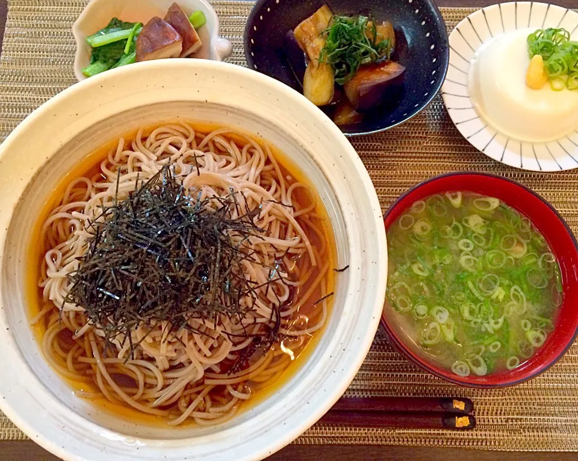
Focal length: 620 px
Prompt: How wide does the wooden chopstick at (400, 419) measure (mm)? Leave out the unit.
Response: 9

Prompt: Report the depth value at the green leafy vegetable at (352, 46). Give it in mm. Leave out the unit.
Response: 413

Prompt: How long is it, the simmered eggplant at (372, 83) (mm)? Leave out the unit.
Response: 42

Prompt: From this photo, how wide is the simmered eggplant at (372, 83) (mm)? Leave out the unit.
Response: 27

Prompt: What's the z-distance of the soba noodle from the camera (mm)? Leave out the unit.
Response: 346

Prompt: Quick check: width of the soba noodle (mm)? Leave out the unit.
Response: 166

Prompt: How wide do my fingers need to spread to hold the green leafy vegetable at (352, 46) (mm)? Leave out the unit.
Response: 42

